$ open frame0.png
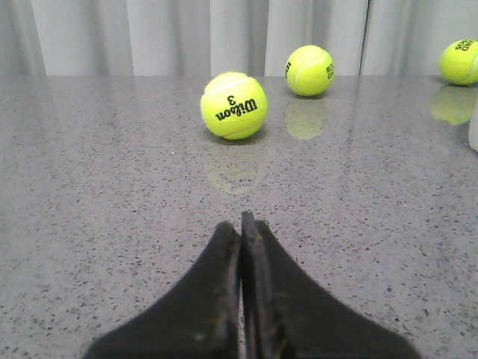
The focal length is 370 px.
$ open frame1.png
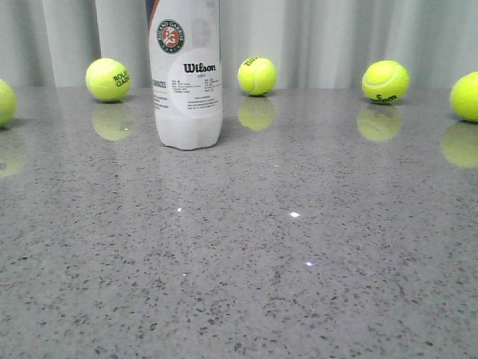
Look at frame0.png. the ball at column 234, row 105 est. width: 6.7 cm
